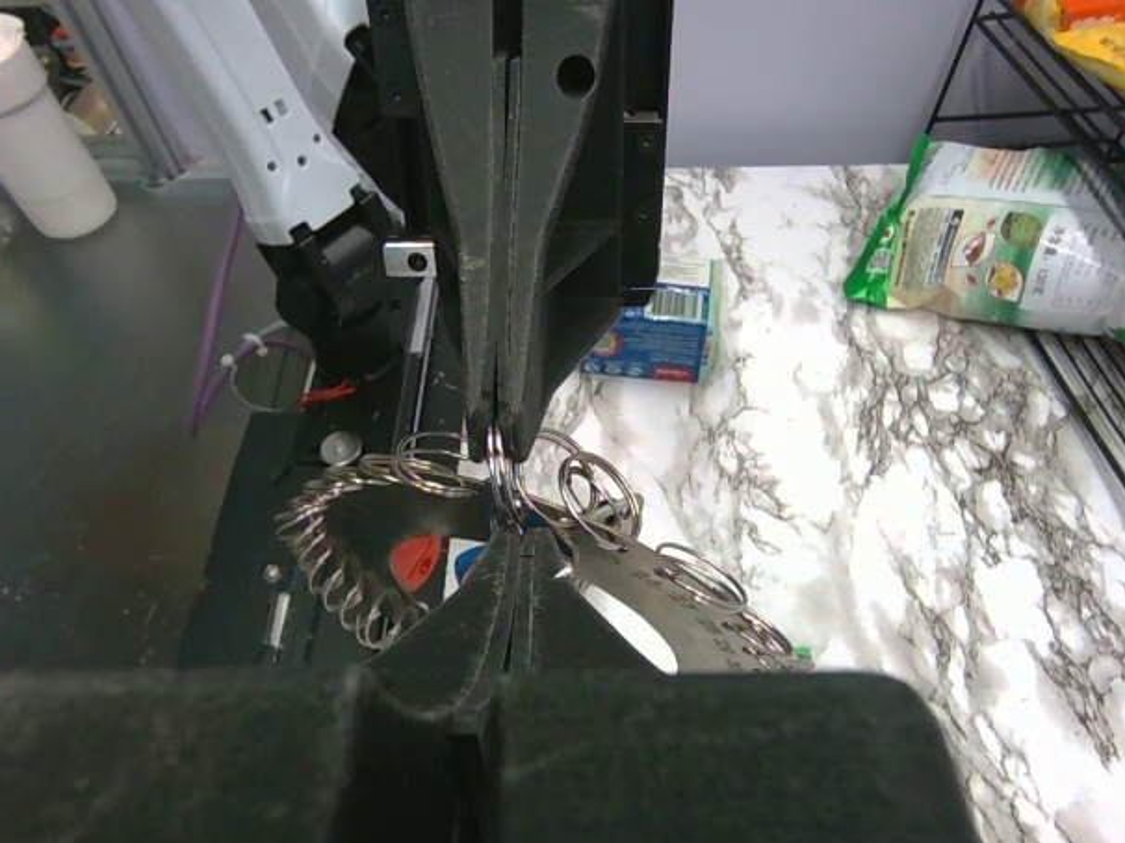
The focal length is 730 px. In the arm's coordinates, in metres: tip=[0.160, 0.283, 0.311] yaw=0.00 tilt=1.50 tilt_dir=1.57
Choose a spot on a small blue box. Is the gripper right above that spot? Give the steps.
Small blue box: pixel (663, 342)
Going straight down, the gripper lands at: (550, 810)
Offset right in the picture ~ 0.083 m
Offset up in the picture ~ 0.298 m
Picture right, in the arm's axes = (cos(yaw), sin(yaw)) = (cos(0.00), sin(0.00)) = (1.000, 0.000)
Picture up, in the arm's axes = (-sin(yaw), cos(yaw)) = (0.000, 1.000)
Move = offset right * picture right + offset up * picture up = 0.083 * (1.000, 0.000) + 0.298 * (0.000, 1.000) = (0.083, 0.298) m
New position = tip + move = (0.160, 0.283) + (0.083, 0.298) = (0.243, 0.581) m
Distance to move = sqrt(0.083**2 + 0.298**2) = 0.309 m
Lined up (within 0.02 m)? 0.309 >= 0.02, so no
